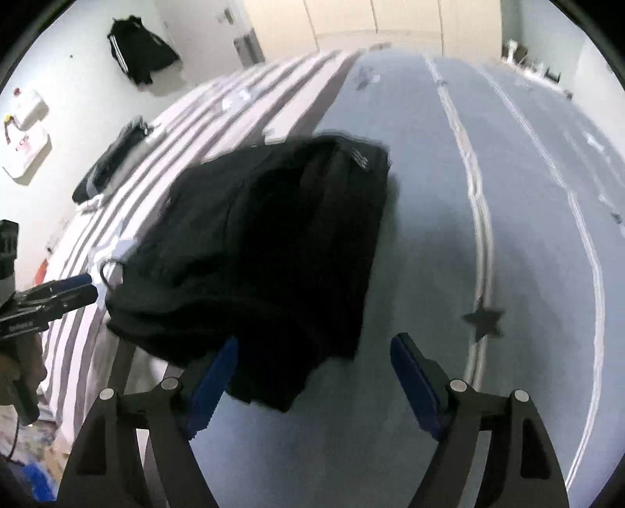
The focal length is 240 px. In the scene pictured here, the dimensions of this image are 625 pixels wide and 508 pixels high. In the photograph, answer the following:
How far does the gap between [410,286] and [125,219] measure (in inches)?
18.88

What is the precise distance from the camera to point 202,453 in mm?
149

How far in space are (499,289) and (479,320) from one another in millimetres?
37

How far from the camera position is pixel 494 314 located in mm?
156

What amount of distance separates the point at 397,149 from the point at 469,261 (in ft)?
0.578

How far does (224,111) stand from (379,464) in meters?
0.723

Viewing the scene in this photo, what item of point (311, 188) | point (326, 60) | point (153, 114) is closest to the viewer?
point (311, 188)

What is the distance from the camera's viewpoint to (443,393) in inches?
2.54

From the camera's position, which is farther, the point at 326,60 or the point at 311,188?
the point at 326,60

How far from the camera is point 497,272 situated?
0.171 meters

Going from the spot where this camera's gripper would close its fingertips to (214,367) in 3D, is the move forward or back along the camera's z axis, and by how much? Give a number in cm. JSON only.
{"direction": "back", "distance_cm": 4.8}

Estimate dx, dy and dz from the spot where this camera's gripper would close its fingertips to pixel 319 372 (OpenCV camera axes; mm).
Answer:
(3, 43, 42)

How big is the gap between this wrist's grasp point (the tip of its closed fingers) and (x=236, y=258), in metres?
0.061

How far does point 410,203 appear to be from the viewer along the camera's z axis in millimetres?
228

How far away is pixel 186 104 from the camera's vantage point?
0.736 meters

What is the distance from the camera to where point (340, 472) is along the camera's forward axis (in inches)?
5.03

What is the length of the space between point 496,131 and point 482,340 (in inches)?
13.58

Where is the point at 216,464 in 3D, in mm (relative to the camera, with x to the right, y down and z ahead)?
(-83, 169, 142)

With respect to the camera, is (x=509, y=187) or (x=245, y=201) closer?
(x=245, y=201)

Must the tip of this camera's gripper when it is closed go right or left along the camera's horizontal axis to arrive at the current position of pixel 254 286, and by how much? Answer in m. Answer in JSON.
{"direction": "left", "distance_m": 0.034}

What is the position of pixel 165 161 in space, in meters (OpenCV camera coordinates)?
(-0.340, -0.245, 0.436)

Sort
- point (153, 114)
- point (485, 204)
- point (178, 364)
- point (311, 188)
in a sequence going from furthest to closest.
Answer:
point (153, 114) → point (485, 204) → point (311, 188) → point (178, 364)

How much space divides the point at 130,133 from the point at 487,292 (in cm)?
81.3

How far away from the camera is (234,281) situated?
0.129 meters

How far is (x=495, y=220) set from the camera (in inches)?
7.64

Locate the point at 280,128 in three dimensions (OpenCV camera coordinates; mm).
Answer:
(-58, -239, 360)
